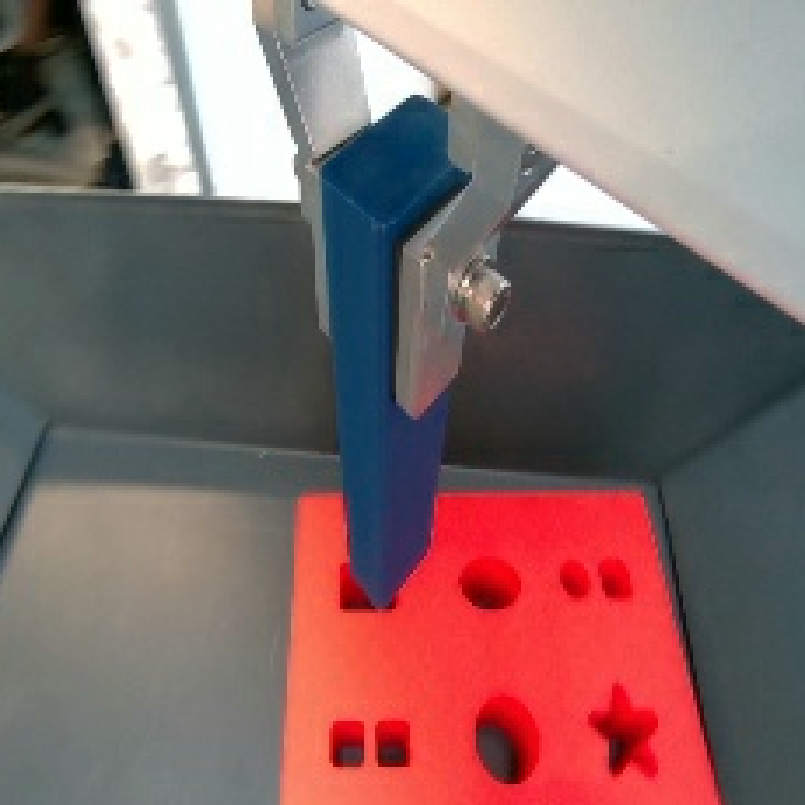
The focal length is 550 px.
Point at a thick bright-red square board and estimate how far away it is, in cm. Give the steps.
Position in the image: (530, 617)
Endpoints: (288, 693), (691, 693)
Apparent span = 691 − 288 = 403 px
Physical span ≈ 22.9 cm
Depth = focal length × physical span ÷ apparent span = 550 × 22.9 ÷ 403 = 31.3 cm
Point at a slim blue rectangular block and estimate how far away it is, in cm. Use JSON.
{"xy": [397, 173], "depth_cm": 12.3}
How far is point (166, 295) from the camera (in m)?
0.376
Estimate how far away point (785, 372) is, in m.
0.361
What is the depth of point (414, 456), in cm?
18.2
